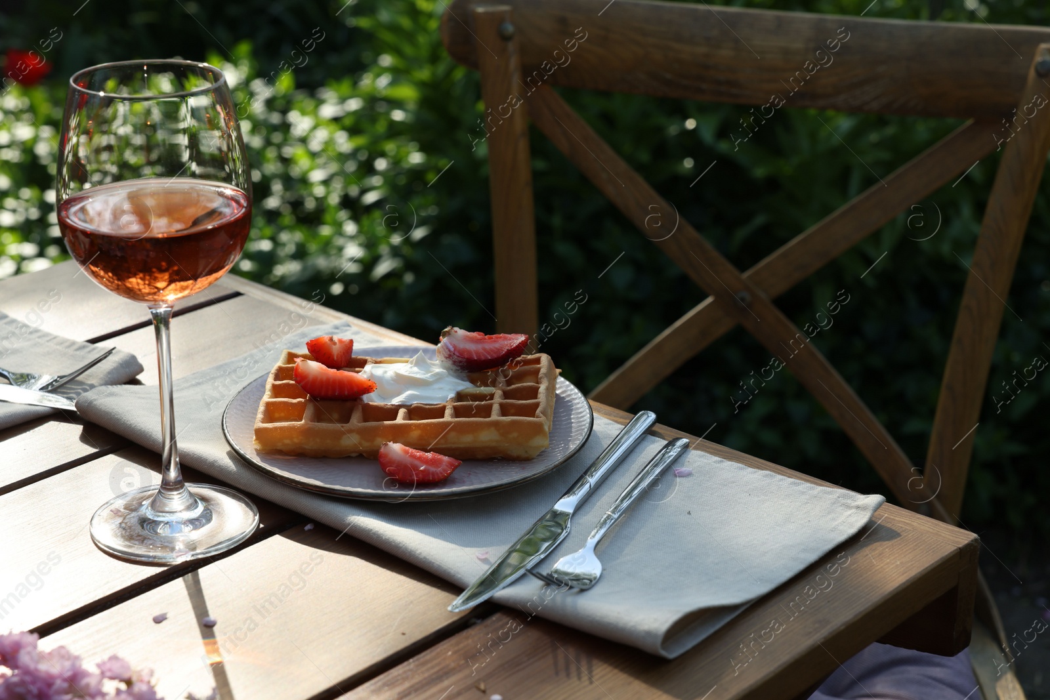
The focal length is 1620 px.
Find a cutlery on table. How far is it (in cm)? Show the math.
Pixel: (554, 519)
Edge pixels: (457, 612), (654, 414)
Size in pixels = √((654 - 457)² + (612 - 414)²) = 279 px
Physical size ≈ 14.2 cm
Depth = focal length × physical size / size in pixels = 1620 × 14.2 / 279 = 82.5 cm
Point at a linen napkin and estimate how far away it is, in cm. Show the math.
Pixel: (461, 537)
Edge pixels: (77, 405), (801, 569)
Size in pixels = √((801 - 77)² + (569 - 405)²) = 742 px
Physical size ≈ 38.4 cm
Depth = focal length × physical size / size in pixels = 1620 × 38.4 / 742 = 83.8 cm
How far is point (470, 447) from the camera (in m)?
0.88
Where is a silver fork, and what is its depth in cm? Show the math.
Pixel: (585, 557)
Edge pixels: (558, 587), (682, 437)
Size in pixels = √((682 - 558)² + (587 - 437)²) = 195 px
Physical size ≈ 9.6 cm
Depth = focal length × physical size / size in pixels = 1620 × 9.6 / 195 = 79.8 cm
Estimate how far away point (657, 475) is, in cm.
88.2
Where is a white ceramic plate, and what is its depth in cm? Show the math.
Pixel: (371, 472)
Edge pixels: (235, 451), (585, 441)
Size in pixels = √((585 - 235)² + (451 - 441)²) = 350 px
Physical size ≈ 18.9 cm
Depth = focal length × physical size / size in pixels = 1620 × 18.9 / 350 = 87.5 cm
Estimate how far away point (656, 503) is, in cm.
85.8
